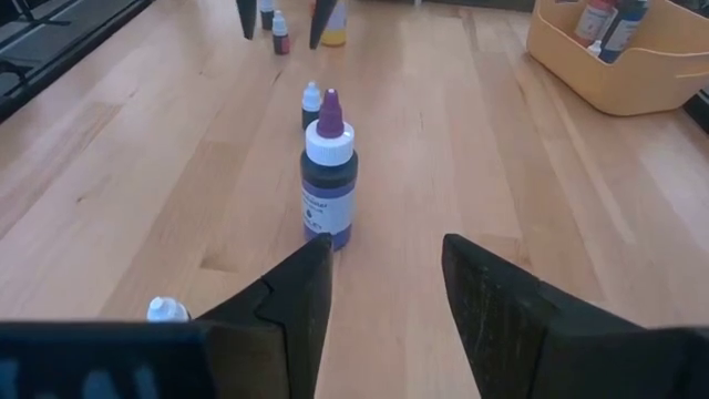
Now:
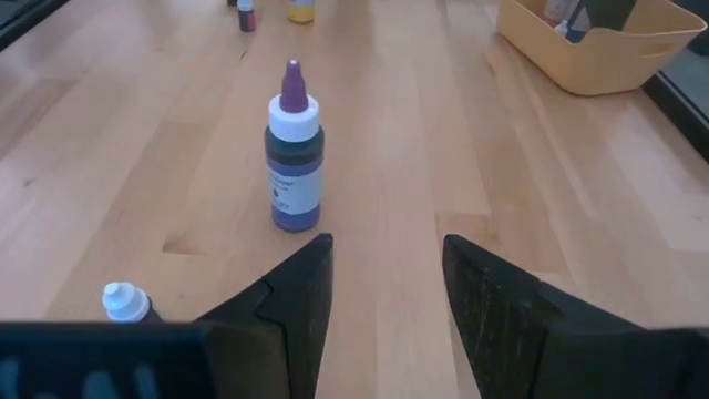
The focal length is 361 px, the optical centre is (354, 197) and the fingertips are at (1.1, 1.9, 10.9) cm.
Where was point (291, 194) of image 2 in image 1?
[325, 215]
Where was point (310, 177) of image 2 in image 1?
[344, 200]
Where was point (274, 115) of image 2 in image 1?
[310, 141]
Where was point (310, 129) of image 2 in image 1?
[345, 153]
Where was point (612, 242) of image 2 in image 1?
[651, 265]
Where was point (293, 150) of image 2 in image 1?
[328, 173]
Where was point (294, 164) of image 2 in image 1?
[328, 187]
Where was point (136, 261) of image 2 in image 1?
[177, 276]
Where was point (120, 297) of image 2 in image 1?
[163, 312]
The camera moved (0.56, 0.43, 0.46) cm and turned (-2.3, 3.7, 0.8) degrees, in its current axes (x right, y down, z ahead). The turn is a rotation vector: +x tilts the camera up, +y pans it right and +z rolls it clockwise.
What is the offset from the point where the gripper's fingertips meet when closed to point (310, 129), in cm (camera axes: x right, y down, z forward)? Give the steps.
Same point in image 1: (345, 153)
Lens distortion: small
With the camera's turn undone = (345, 153) rotated by (2.3, -3.7, -0.8) degrees = (321, 138)
Shift in x = 321 - 310 = 11 px
Pixels from centre = 321 - 354 = -33 px
Depth = (focal length * move right - pixels from centre * move ahead) / shift = (361 * 0.56 - (-33) * 0.46) / 11 = (202.16 - (-15.18)) / 11 = 217.34 / 11 = 19.8 cm
Right of the camera = (x - centre x) * depth / focal length = (310 - 354) * 19.8 / 361 = -2.4 cm
Down from the camera = (y - centre y) * depth / focal length = (129 - 197) * 19.8 / 361 = -3.7 cm
From the fingertips = (right, down, depth) - fingertips = (-2.4, -3.7, 19.8) - (1.1, 1.9, 10.9) = (-3.5, -5.6, 8.9) cm
Between the fingers? no
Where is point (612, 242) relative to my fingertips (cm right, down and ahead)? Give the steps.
Same point in image 1: (651, 265)
Lens distortion: small
With the camera's turn undone = (651, 265) rotated by (2.3, -3.7, -0.8) degrees = (613, 243)
Shift in x = 613 - 612 = 1 px, too small to triangulate
Depth ≈ 26.8 cm
Right of the camera ≈ 19.4 cm
Down from the camera ≈ 3.4 cm
From the fingertips = (right, down, depth) - fingertips = (19.4, 3.4, 26.8) - (1.1, 1.9, 10.9) = (18.3, 1.5, 15.9) cm
Between the fingers? no
